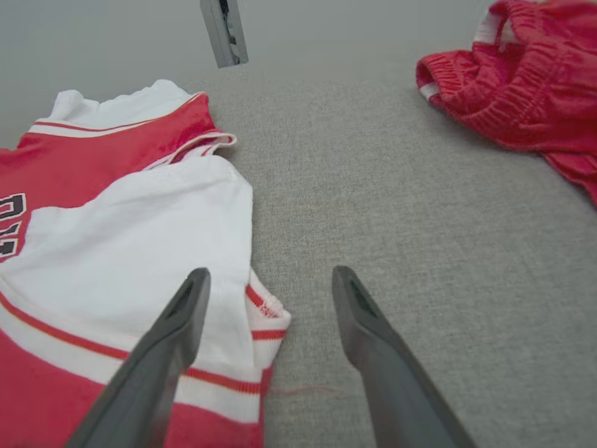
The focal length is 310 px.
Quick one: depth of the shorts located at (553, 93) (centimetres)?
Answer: 16.5 cm
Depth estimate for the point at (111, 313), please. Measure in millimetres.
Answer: 120 mm
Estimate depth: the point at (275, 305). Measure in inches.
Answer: 5.0 in
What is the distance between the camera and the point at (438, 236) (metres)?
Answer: 0.151 m
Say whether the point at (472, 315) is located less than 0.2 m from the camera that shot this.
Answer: Yes
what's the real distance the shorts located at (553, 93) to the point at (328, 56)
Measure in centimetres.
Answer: 21.2 cm
